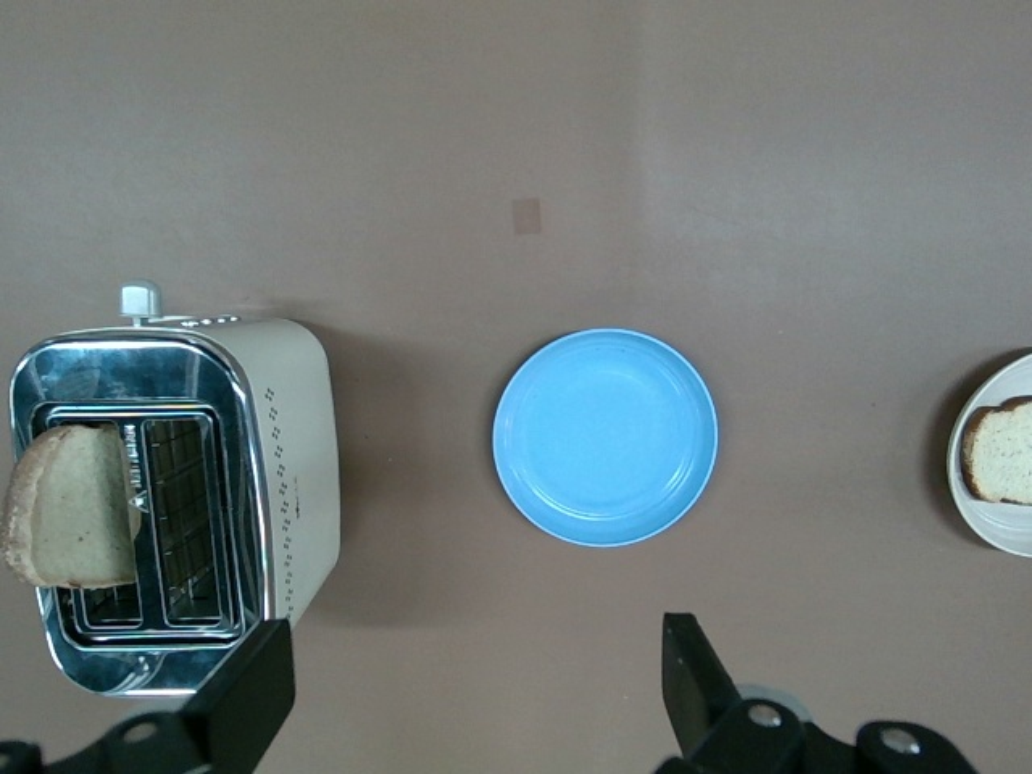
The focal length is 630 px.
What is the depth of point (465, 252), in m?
0.543
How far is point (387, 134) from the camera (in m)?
0.526
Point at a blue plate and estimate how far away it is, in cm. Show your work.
Position in the image: (605, 436)
Endpoints: (492, 438), (718, 438)
Size in pixels = 718 - 492 = 226 px
True size ≈ 20.1 cm
Distance from the camera = focal length · true size / size in pixels = 630 · 20.1 / 226 = 56.0 cm
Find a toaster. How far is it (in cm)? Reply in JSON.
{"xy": [291, 452], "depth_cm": 44.3}
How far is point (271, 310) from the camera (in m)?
0.551
